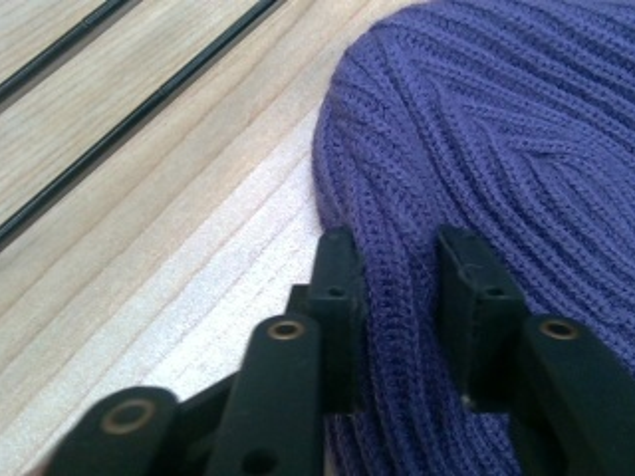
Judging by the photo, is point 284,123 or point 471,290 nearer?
point 471,290

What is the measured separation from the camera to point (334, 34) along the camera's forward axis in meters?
0.14

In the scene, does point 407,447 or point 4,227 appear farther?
point 4,227

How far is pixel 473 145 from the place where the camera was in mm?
111

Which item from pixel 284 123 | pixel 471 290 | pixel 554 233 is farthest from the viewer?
pixel 284 123

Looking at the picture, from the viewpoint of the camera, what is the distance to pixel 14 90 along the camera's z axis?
134mm

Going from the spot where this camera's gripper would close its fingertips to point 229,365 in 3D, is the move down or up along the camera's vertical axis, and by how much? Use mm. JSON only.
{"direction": "down", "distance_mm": 26}

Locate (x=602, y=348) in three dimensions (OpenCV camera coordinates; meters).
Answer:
(0.043, 0.017, 0.062)

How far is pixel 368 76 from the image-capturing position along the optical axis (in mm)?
116

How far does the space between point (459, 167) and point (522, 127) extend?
0.081 ft

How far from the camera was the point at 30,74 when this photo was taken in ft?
0.44

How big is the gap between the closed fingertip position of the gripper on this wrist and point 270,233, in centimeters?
3.5

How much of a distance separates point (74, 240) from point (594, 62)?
157 millimetres

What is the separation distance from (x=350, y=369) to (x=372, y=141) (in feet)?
0.19

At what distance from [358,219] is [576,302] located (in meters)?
0.06

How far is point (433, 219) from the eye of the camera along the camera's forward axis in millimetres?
102

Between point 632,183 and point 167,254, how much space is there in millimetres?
134

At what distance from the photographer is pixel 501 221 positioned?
0.11 meters

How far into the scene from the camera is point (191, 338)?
0.12 meters

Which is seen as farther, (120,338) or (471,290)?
(120,338)

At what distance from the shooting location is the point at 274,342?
2.71 inches

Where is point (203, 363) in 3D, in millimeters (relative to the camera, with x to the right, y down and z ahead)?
(-30, 33, 116)

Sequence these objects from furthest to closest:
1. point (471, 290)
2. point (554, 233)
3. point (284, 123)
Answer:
point (284, 123)
point (554, 233)
point (471, 290)

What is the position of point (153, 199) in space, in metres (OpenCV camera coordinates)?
(-0.046, -0.011, 0.126)

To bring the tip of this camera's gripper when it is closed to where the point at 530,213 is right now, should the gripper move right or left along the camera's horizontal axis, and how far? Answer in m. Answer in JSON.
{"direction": "right", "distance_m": 0.036}

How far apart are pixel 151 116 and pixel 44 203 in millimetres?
38

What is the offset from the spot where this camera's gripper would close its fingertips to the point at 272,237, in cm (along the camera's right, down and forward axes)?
(-3.2, -0.8, 1.1)
